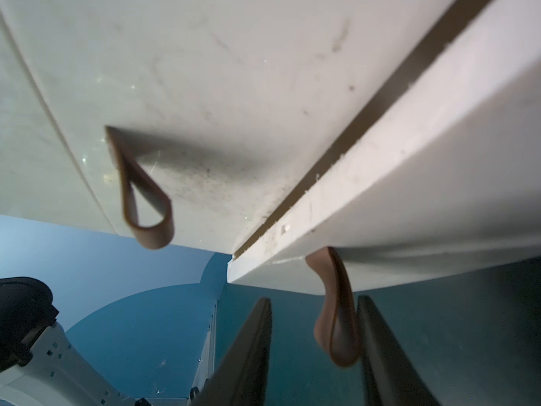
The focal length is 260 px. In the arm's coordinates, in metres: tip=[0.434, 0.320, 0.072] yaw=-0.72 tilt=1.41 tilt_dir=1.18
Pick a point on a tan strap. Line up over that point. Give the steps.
Tan strap: pixel (337, 335)
Where the gripper would land: (418, 337)
Gap right in the picture ≈ 0.010 m (measured parallel to the ground, though from here the point appears left of the landing spot)
Gap up in the picture ≈ -0.006 m
Picture right, in the arm's axes = (cos(yaw), sin(yaw)) = (cos(-0.72), sin(-0.72)) = (0.752, -0.659)
Picture up, in the arm's axes = (-sin(yaw), cos(yaw)) = (0.659, 0.752)
Move = gap right · picture right + gap up · picture up = 0.010 · (0.752, -0.659) + (-0.006) · (0.659, 0.752) = (0.004, -0.011) m
Target = tip + move = (0.434, 0.320) + (0.004, -0.011) = (0.438, 0.309) m
Length of the move = √(0.004² + (-0.011)²) = 0.012 m
Lined up already (within 0.02 m)? 0.012 < 0.02, so yes
